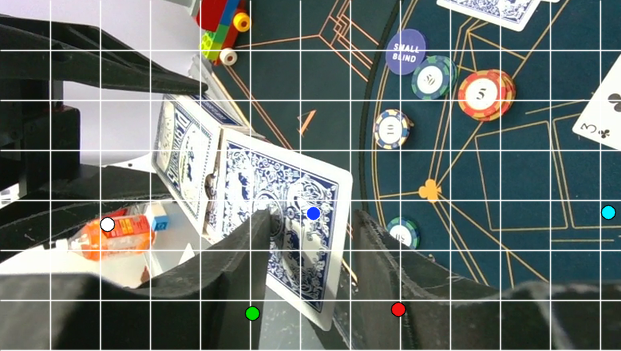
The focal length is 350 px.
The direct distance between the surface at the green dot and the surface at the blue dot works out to 47 mm.
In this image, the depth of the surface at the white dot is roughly 808 mm.
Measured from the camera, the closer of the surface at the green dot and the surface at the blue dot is the surface at the green dot.
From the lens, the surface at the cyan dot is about 255 mm away.
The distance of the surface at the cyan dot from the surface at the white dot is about 895 mm.
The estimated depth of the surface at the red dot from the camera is 68 mm.
